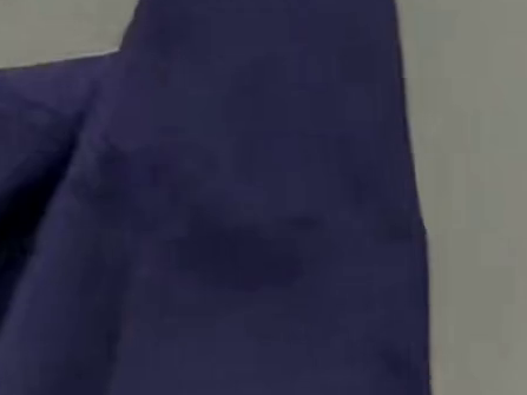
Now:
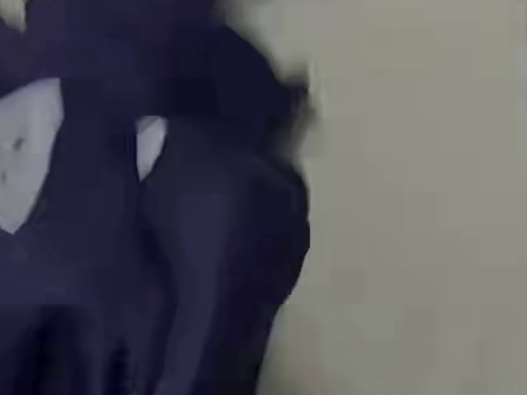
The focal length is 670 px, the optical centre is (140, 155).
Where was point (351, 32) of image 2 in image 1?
out of view
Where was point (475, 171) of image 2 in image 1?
out of view
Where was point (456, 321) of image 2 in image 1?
out of view
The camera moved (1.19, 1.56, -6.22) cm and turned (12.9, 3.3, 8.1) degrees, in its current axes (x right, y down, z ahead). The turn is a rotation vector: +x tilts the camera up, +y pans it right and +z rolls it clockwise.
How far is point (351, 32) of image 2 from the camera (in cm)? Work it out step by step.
In image 1: out of view, so can't triangulate
Estimated depth ≈ 49.3 cm
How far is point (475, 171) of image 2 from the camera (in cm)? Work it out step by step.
In image 1: out of view, so can't triangulate
Estimated depth ≈ 37.8 cm
